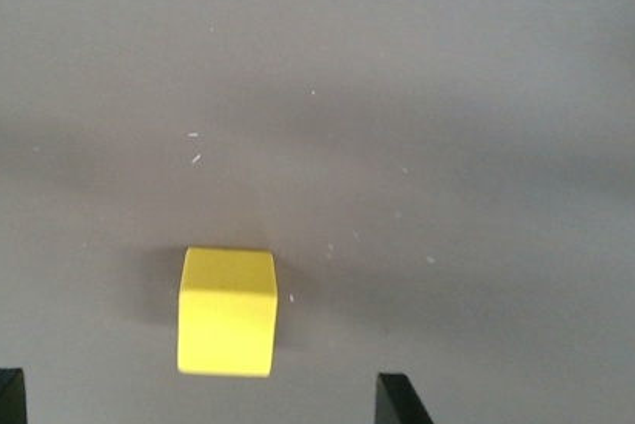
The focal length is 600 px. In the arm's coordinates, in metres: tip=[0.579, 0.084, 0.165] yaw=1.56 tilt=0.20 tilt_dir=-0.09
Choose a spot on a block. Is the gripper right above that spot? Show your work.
Block: pixel (227, 307)
Spot straight below the gripper: (227, 180)
Gap right in the picture ≈ 0.001 m
Gap up in the picture ≈ -0.050 m
Picture right, in the arm's axes = (cos(yaw), sin(yaw)) = (cos(1.56), sin(1.56)) = (0.011, 1.000)
Picture up, in the arm's axes = (-sin(yaw), cos(yaw)) = (-1.000, 0.011)
Move = gap right × picture right + gap up × picture up = 0.001 × (0.011, 1.000) + (-0.050) × (-1.000, 0.011) = (0.050, 0.000) m
Goal = tip + move = (0.579, 0.084) + (0.050, 0.000) = (0.629, 0.084) m
Distance to move = √(0.050² + 0.000²) = 0.050 m
Lined up (within 0.02 m)? 0.050 ≥ 0.02, so no
